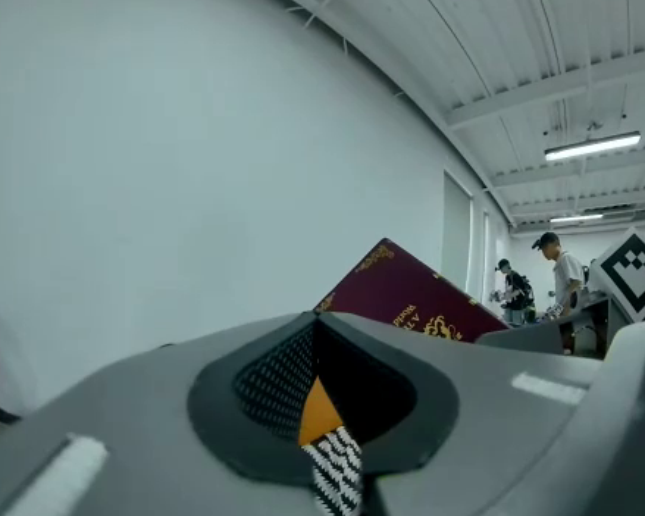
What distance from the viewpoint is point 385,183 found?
1408 millimetres

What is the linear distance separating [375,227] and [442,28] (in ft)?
4.851

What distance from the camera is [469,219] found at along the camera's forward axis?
2.837 m

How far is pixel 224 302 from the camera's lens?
85.3 centimetres

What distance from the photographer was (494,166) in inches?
98.19

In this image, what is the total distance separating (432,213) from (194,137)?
1.859 metres

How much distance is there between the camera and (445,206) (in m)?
2.247

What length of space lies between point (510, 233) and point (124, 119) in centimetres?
669.3

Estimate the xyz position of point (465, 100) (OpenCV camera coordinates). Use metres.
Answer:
(1.350, -1.377, 1.506)

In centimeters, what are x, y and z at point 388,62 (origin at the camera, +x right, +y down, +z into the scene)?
(49.5, -136.4, 115.9)

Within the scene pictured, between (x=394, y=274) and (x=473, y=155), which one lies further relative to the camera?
(x=473, y=155)

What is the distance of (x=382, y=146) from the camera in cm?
137.7

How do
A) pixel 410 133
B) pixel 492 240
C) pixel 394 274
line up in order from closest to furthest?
1. pixel 394 274
2. pixel 410 133
3. pixel 492 240

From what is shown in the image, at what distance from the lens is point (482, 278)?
3.193 meters

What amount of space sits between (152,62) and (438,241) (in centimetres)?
231.4

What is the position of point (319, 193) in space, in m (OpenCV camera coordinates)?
(-0.015, -0.326, 1.089)

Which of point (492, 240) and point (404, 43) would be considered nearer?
point (404, 43)

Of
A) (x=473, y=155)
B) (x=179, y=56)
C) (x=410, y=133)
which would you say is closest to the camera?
(x=179, y=56)

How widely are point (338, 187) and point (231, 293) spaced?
0.759 metres

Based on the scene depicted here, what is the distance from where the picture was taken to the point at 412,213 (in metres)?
1.611

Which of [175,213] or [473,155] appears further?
[473,155]

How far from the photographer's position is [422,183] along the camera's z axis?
5.592 feet

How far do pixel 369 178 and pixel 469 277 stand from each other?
2.446 meters
